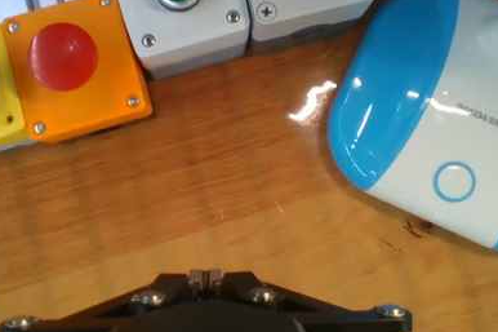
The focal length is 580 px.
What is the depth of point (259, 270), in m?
0.399
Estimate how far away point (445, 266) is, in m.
0.400
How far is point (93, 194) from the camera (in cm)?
40.6
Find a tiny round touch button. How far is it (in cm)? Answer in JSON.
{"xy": [454, 181], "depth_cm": 37.5}
